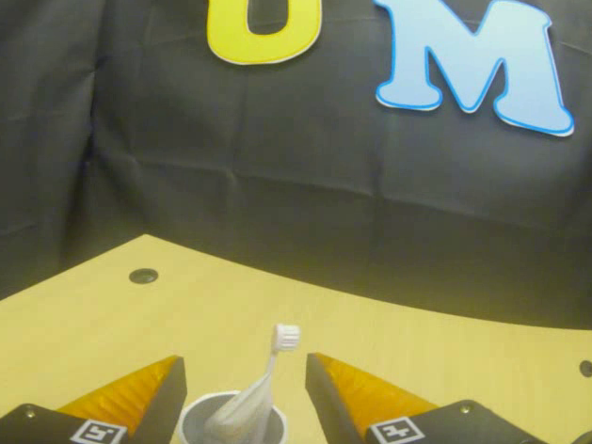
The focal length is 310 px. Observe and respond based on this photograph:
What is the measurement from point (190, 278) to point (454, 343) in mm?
458

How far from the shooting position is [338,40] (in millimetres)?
505

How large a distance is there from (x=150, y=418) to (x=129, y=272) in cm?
48.2

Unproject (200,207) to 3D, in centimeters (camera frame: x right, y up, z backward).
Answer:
(-22.9, 4.1, -70.8)

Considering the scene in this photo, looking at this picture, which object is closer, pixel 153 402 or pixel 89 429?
pixel 89 429

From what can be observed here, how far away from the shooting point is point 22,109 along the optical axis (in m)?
0.564

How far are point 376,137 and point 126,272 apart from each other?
0.540 meters

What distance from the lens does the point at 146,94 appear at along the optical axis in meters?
0.668

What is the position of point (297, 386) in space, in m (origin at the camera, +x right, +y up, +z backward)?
(0.009, -0.209, -0.297)

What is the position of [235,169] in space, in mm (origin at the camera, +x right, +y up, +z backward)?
(-134, 135, -666)

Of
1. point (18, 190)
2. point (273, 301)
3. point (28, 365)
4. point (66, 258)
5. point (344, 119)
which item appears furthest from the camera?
point (66, 258)

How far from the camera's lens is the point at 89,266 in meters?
0.483

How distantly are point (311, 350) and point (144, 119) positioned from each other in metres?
0.728

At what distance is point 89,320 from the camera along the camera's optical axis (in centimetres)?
34.0

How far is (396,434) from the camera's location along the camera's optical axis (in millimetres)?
67

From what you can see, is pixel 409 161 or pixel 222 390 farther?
pixel 409 161

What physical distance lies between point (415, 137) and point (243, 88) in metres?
0.386

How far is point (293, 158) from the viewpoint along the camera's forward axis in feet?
1.986

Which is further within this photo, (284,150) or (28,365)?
(284,150)

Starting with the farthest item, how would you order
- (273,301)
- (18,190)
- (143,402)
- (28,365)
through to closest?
(18,190) > (273,301) > (28,365) > (143,402)

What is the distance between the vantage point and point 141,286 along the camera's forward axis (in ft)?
1.489

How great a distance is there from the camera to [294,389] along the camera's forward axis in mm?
290

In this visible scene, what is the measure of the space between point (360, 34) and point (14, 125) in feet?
3.213
